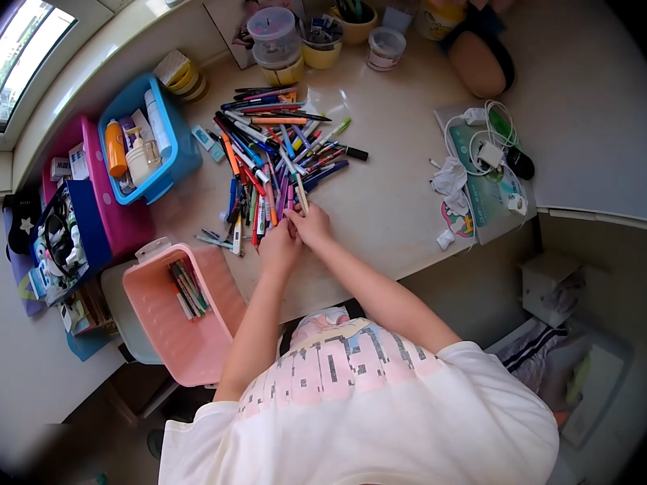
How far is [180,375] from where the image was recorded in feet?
1.48

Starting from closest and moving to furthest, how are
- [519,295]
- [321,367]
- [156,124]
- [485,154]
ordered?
[321,367] → [156,124] → [485,154] → [519,295]

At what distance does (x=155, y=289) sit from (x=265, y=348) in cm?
33.6

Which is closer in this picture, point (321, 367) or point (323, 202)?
point (321, 367)

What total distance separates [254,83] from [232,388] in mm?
639

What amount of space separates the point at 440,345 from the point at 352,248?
0.32 m

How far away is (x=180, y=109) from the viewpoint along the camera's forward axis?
48.5 cm

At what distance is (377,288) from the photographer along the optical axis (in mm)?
379

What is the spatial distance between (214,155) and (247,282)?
317 mm

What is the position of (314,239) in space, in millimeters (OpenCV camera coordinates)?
(-18, -6, 462)

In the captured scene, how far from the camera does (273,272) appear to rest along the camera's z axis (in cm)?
44.3

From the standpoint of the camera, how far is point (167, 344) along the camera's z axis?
0.47 meters

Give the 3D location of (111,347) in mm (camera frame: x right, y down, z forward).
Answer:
(-788, 393, 612)

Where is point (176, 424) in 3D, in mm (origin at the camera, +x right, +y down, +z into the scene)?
(-204, 257, 232)

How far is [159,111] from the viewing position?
0.38 meters

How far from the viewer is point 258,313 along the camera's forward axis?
1.327 ft

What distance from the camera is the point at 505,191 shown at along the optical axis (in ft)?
1.74

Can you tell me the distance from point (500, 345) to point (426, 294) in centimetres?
65.6

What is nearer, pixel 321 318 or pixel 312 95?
pixel 321 318

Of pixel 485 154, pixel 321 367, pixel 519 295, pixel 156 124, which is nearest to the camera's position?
pixel 321 367

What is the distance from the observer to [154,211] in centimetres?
54.3

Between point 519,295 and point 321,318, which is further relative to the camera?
point 519,295

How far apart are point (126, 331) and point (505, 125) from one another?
124.5cm
